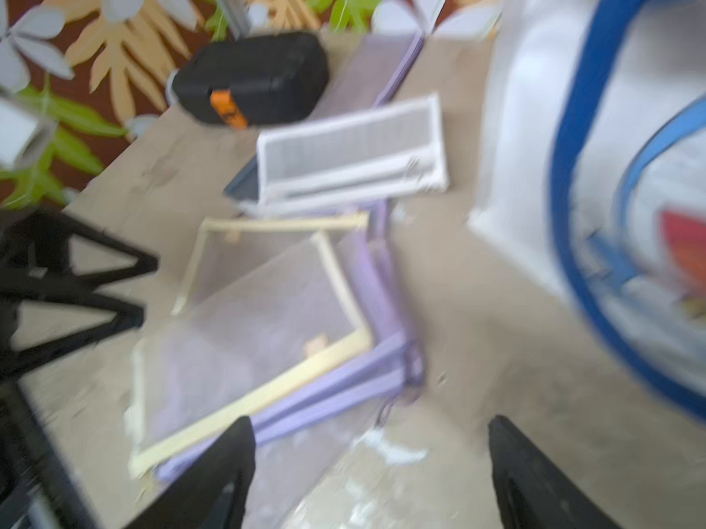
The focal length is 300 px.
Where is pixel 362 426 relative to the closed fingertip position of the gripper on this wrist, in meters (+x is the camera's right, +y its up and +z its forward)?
(0.003, -0.074, 0.151)

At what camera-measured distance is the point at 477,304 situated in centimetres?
26.3

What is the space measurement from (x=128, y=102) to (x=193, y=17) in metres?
0.219

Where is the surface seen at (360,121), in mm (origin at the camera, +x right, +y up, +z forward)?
(10, 155, 344)

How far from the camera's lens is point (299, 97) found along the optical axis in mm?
435

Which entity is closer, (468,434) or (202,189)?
(468,434)

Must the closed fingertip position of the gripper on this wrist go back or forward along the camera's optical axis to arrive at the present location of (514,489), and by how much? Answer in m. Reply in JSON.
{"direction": "back", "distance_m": 0.018}

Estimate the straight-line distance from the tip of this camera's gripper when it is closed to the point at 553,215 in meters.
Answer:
0.131

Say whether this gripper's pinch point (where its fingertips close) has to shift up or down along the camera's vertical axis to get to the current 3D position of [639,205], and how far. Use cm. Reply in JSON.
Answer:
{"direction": "up", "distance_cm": 7.9}

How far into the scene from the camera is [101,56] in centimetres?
55.2

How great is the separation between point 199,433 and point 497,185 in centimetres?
31.1

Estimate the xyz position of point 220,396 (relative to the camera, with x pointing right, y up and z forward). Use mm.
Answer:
(-118, -111, 274)

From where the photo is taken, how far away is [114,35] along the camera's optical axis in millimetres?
557

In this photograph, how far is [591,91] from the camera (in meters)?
0.103

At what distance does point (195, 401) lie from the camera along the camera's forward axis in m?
0.282

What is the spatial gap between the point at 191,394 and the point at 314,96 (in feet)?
1.336

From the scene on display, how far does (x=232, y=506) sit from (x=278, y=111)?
458 millimetres

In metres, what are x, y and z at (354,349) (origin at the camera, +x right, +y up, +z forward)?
(0.002, -0.063, 0.239)

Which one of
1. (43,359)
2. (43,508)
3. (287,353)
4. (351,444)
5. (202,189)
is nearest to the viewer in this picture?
(43,359)

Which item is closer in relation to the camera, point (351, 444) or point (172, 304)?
point (351, 444)

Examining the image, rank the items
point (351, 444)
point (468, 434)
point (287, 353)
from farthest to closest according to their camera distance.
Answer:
point (287, 353) → point (351, 444) → point (468, 434)

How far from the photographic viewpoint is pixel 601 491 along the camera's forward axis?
18.6 cm

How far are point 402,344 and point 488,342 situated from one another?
0.257 ft

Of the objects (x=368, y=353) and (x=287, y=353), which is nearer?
(x=368, y=353)

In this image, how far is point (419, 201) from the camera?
1.090 ft

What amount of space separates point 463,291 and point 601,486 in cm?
15.4

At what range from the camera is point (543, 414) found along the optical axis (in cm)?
21.3
